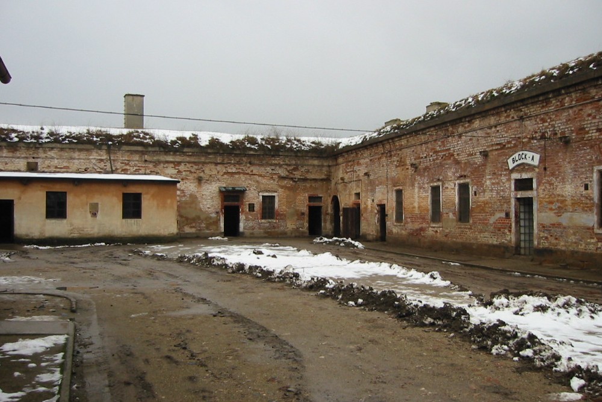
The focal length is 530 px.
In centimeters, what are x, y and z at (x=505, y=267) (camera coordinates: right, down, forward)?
(601, 195, 1553)

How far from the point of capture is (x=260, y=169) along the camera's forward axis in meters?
31.6

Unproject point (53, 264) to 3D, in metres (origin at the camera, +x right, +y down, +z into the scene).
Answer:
(-7.91, 2.04, 16.88)

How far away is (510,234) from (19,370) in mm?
15747

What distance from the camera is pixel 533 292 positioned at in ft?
32.2

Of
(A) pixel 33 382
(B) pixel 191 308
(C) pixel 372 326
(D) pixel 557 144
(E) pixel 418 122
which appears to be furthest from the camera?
(E) pixel 418 122

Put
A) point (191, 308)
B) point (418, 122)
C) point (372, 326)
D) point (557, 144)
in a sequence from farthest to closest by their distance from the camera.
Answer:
1. point (418, 122)
2. point (557, 144)
3. point (191, 308)
4. point (372, 326)

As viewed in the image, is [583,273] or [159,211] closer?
[583,273]

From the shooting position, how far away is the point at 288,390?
5379mm

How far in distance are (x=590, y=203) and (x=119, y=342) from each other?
13.1 m

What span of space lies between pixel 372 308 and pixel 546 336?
10.3 ft

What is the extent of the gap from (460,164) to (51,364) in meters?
17.4

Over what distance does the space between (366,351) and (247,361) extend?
1.55 metres

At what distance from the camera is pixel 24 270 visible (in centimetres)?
1511

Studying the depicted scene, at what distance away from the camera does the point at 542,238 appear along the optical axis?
1634 centimetres

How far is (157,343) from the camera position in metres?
7.16

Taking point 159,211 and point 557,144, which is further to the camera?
point 159,211

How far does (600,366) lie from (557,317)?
2.44m

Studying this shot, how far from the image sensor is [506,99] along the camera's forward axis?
58.2 ft

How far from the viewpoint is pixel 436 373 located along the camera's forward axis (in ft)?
19.5

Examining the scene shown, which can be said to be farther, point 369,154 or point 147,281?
point 369,154

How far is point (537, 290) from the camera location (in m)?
11.4

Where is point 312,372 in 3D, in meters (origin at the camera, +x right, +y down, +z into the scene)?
(0.13, 1.94, 5.99)
